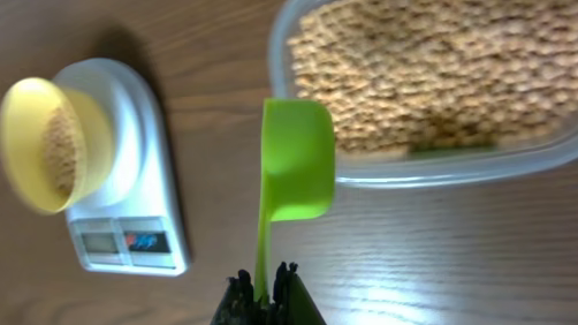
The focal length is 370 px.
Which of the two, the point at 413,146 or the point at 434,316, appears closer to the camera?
the point at 413,146

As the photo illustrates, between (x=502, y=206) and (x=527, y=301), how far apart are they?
6.3 cm

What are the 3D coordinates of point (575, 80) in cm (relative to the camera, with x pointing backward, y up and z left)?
(-18.8, 3.8, -13.3)

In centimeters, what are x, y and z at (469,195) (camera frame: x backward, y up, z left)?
(-25.7, -2.2, -11.8)

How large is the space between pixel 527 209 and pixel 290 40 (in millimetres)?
180

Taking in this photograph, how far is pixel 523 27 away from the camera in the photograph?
0.195 metres

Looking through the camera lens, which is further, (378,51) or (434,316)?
(434,316)

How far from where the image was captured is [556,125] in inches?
7.55

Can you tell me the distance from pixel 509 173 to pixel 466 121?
0.042 meters

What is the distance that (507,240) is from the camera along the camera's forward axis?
25.2cm

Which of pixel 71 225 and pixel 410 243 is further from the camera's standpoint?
pixel 71 225

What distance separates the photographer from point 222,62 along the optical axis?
0.320 m

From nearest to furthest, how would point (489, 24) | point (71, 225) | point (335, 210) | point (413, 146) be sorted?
point (489, 24) → point (413, 146) → point (335, 210) → point (71, 225)

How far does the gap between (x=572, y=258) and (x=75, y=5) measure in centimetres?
48.3

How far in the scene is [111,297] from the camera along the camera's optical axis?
1.388 ft

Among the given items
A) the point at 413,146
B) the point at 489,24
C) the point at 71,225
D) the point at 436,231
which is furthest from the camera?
the point at 71,225

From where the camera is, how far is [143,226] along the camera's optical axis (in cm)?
35.7

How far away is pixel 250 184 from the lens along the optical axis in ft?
1.063

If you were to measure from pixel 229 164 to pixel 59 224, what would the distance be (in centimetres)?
27.6

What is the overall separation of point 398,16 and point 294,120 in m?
0.127

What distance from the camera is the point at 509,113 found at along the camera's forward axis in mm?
204

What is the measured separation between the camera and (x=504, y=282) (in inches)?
10.04

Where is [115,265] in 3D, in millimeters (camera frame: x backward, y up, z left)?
(-389, -113, 189)
